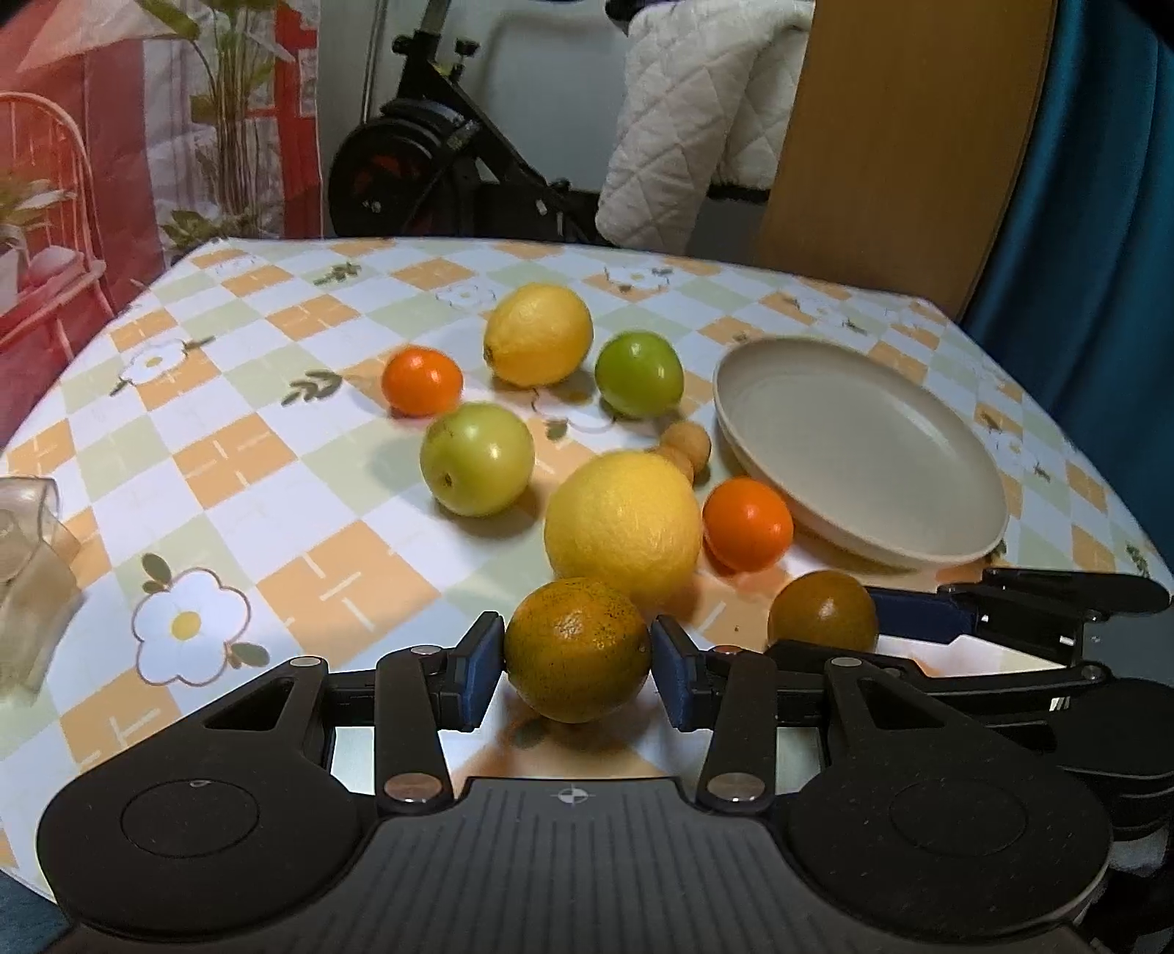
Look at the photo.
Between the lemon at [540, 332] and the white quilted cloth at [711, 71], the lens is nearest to the lemon.
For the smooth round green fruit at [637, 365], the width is 4.6 centimeters.
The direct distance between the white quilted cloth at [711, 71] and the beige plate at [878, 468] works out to 68.9 centimeters.
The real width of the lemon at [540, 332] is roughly 5.8 centimeters.
